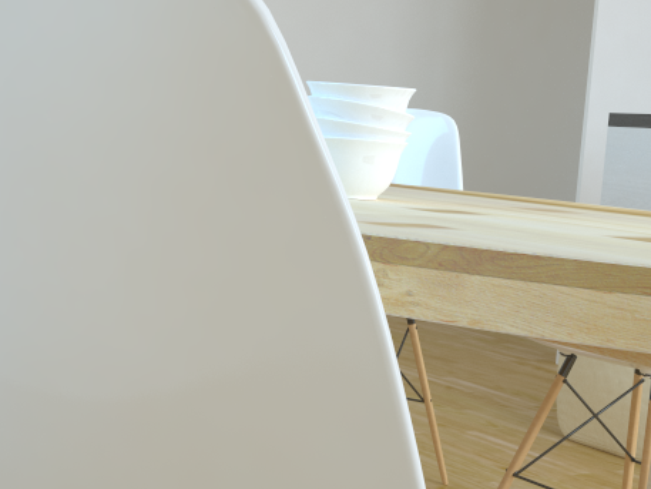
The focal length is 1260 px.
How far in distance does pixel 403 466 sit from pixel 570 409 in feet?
10.2

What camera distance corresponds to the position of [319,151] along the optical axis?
649 mm

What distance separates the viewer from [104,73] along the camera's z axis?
678mm

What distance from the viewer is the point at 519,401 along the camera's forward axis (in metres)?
4.24

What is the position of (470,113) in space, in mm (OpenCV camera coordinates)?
(726, -661, 6429)

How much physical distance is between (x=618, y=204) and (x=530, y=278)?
2.81 meters

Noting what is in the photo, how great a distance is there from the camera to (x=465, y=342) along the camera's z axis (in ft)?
17.8

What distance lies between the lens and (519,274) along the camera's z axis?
103cm

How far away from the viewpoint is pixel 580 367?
367cm

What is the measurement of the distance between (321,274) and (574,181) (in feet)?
20.9

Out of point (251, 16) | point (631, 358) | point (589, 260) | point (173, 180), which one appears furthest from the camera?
point (631, 358)

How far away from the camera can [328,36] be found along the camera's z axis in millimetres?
5878

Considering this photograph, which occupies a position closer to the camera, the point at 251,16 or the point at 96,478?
the point at 251,16

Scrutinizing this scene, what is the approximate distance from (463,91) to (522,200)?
13.9ft

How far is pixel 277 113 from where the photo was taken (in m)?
0.65

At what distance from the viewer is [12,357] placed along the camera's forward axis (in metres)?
0.78

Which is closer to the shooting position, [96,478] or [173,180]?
[173,180]

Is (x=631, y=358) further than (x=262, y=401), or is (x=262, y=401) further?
(x=631, y=358)

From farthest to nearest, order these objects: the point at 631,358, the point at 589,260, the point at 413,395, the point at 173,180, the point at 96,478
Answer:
1. the point at 413,395
2. the point at 631,358
3. the point at 589,260
4. the point at 96,478
5. the point at 173,180

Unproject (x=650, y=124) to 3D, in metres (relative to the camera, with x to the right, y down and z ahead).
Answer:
(0.91, -0.34, 3.66)

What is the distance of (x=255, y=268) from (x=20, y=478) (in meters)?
0.25

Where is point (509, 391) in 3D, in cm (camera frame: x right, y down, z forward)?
(63, 50, 440)

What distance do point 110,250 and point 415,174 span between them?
246cm
